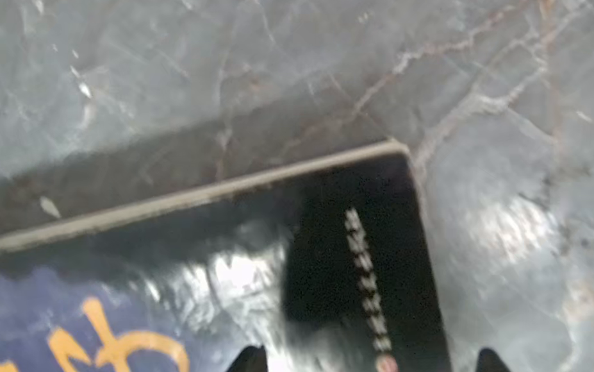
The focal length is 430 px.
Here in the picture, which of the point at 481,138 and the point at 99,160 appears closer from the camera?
the point at 481,138

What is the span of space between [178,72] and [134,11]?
2.0 cm

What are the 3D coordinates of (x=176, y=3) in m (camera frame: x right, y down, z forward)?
(-0.033, -0.048, 0.123)

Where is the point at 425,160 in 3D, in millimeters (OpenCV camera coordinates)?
(38, -7, 122)

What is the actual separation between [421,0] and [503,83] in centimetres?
3.3

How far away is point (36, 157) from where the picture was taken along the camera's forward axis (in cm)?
14.0

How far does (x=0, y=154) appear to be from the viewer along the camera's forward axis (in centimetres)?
14.2

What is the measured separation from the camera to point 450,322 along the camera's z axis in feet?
0.432

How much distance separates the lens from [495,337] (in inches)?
5.13

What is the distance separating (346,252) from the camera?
0.374ft

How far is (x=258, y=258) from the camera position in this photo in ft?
0.386

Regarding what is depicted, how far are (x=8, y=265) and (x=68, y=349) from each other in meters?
0.025

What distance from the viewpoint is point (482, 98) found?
0.115 m

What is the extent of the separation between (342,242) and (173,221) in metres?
0.043

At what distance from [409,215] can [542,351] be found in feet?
0.213

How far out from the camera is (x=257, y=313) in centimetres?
12.2

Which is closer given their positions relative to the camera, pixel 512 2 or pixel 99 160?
pixel 512 2

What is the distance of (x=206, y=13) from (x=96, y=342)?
8.6 cm

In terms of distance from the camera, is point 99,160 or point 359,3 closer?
point 359,3

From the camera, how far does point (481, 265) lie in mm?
126

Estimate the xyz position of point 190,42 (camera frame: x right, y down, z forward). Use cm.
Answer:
(-2.9, -3.9, 12.5)
